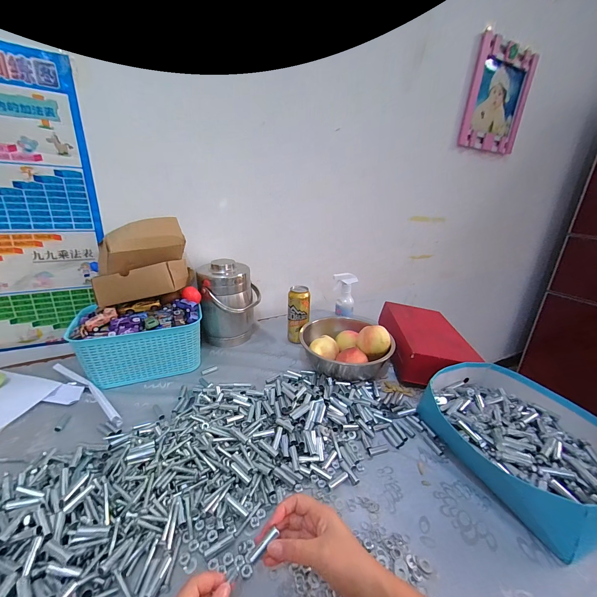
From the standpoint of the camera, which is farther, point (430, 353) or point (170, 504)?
point (430, 353)

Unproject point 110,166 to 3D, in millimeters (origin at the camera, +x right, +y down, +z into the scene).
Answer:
(-464, -325, 699)

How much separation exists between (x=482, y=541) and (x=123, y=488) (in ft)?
1.700

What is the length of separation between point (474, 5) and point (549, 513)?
1380 mm

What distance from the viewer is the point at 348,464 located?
490 millimetres

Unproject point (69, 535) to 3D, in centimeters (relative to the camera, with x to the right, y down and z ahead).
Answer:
(-29.1, 30.1, 36.0)

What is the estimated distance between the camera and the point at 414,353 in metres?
0.652

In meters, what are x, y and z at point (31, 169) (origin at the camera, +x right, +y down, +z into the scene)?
(-0.589, -0.284, 0.624)

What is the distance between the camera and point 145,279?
65.6 cm

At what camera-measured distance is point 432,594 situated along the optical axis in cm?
34.5

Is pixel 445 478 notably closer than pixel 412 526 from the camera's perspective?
No

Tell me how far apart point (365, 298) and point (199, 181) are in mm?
818

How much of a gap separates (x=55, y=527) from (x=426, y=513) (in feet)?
1.692

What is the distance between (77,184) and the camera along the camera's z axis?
2.201ft

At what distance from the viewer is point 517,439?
47.6 cm

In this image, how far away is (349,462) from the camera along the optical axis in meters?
0.494

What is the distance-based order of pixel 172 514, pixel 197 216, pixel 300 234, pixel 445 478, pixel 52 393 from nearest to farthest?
pixel 172 514, pixel 445 478, pixel 52 393, pixel 197 216, pixel 300 234

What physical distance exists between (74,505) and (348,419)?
0.449 metres

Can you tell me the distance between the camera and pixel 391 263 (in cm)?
131.8

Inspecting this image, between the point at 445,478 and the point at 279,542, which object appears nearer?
the point at 279,542

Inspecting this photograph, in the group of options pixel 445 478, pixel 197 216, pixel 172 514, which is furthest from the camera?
pixel 197 216

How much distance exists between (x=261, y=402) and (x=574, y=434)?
0.580 m

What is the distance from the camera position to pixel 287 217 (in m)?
0.972
